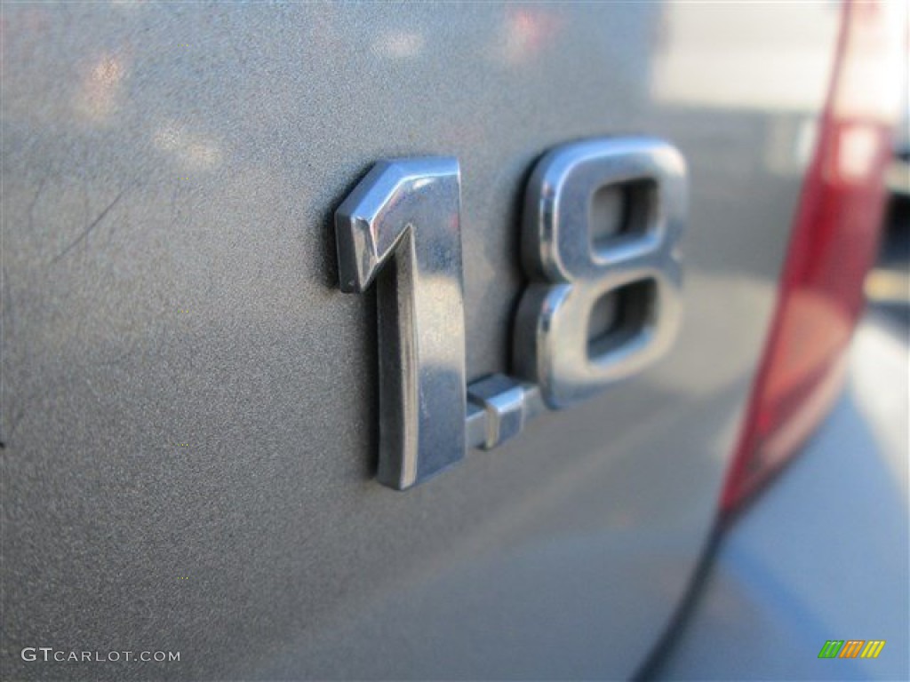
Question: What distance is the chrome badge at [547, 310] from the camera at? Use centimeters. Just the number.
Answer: 15.4

